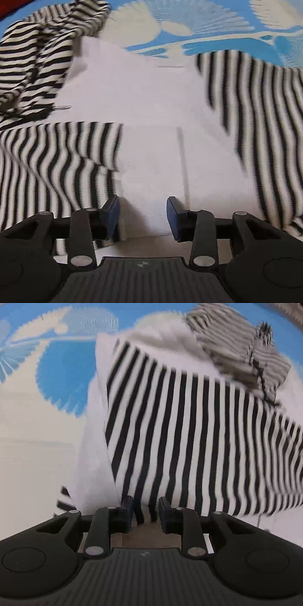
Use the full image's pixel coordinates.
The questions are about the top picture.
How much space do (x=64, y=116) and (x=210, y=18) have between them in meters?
0.270

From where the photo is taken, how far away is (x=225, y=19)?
10.84 inches

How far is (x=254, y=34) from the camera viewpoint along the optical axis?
254mm

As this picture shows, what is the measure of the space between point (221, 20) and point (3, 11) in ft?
2.222

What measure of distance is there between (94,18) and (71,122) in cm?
20.2

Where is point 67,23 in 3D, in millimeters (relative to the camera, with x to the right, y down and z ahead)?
(-151, -236, 308)

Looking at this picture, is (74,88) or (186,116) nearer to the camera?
(186,116)

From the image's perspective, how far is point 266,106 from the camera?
20.6cm

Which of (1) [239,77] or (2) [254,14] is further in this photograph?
(2) [254,14]

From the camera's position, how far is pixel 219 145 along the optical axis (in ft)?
0.660

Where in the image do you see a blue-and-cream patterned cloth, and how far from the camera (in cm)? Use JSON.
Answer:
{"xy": [200, 1], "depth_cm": 30.4}

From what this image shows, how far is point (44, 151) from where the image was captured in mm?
223

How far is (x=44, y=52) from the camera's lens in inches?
11.00

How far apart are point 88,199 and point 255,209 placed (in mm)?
159

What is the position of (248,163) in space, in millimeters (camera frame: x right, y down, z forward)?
(95, 12, 189)

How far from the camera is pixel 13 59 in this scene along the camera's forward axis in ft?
0.948

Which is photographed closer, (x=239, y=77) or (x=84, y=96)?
(x=239, y=77)

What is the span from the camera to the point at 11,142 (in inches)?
9.25
